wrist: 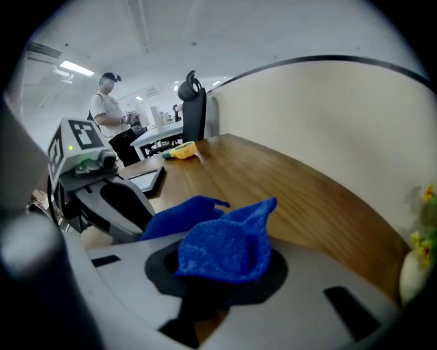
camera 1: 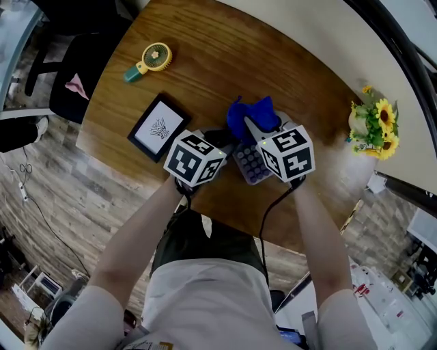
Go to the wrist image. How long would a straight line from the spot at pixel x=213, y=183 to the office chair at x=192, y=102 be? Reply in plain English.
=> In the real scene, the spot at pixel x=213, y=183 and the office chair at x=192, y=102 are separated by 26.7 inches, point to point.
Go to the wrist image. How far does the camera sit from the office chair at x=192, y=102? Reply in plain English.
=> The distance between the lens and the office chair at x=192, y=102 is 24.1 inches.
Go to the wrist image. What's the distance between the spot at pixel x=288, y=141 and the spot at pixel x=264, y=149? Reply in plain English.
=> The Euclidean distance from the spot at pixel x=288, y=141 to the spot at pixel x=264, y=149 measures 3.3 inches.
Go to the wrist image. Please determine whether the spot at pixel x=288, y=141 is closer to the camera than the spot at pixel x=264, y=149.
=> yes
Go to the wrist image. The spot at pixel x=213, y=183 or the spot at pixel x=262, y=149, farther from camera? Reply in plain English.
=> Comparing the spot at pixel x=213, y=183 with the spot at pixel x=262, y=149, the object at greater depth is the spot at pixel x=262, y=149.
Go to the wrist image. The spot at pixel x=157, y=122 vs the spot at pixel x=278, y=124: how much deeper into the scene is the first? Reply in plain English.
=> The depth offset of the spot at pixel x=157, y=122 relative to the spot at pixel x=278, y=124 is 34.2 inches.
